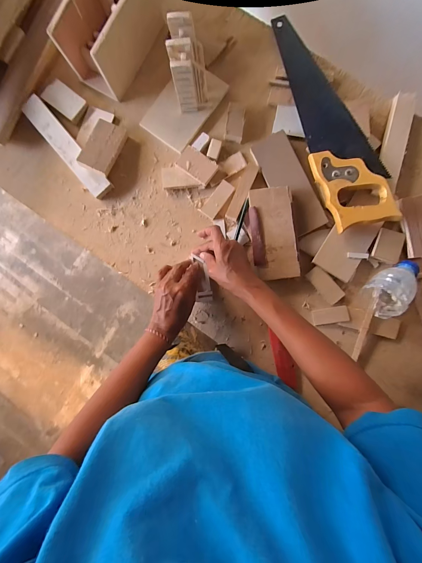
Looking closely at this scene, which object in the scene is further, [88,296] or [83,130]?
[88,296]

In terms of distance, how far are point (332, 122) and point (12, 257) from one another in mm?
1619

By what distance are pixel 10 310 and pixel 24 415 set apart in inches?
23.32

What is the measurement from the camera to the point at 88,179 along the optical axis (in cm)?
45.8

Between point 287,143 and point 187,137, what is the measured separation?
0.180 m

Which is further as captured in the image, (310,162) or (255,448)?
(310,162)

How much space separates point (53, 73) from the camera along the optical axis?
0.479 meters

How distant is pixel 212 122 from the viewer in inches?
18.72

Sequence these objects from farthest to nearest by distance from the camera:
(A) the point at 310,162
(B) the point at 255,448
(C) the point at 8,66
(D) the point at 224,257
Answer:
(C) the point at 8,66, (A) the point at 310,162, (D) the point at 224,257, (B) the point at 255,448

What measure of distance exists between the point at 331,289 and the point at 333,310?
0.036m

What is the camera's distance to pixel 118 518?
17.2cm

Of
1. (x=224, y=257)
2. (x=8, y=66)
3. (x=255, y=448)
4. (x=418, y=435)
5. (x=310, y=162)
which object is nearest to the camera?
(x=255, y=448)

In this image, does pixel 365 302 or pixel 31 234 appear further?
pixel 31 234

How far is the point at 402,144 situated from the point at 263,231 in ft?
0.916

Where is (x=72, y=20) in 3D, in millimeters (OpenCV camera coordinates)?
(-225, -423, 412)

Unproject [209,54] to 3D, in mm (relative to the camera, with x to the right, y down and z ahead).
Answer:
(-2, -417, 467)

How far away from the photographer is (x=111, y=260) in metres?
0.478

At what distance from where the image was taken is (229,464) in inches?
8.11

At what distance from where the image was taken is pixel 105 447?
0.217 m

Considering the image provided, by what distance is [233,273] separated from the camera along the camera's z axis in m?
0.379

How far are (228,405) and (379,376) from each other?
33.3 cm

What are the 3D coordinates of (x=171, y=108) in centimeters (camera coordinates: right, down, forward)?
(-7.2, -31.8, 46.7)

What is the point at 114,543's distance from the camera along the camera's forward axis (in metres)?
0.161
